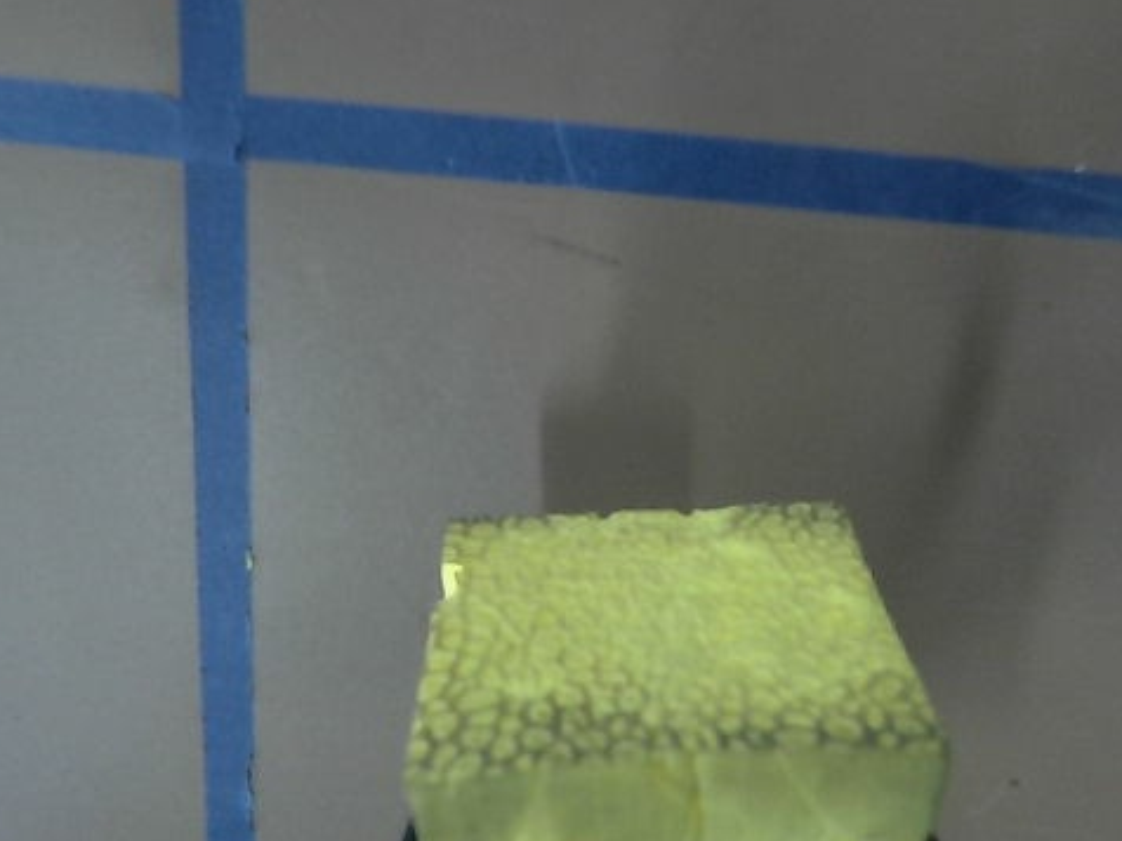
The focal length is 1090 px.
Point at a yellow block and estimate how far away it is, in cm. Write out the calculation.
Position in the image: (677, 757)
Opposite edges: (411, 742), (941, 742)
Apparent size = 941 - 411 = 530 px
True size: about 5.8 cm
Distance = focal length * true size / apparent size = 1090 * 5.8 / 530 = 11.9 cm
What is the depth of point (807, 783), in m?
0.119
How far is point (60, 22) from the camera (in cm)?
16.6
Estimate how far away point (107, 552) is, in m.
0.199
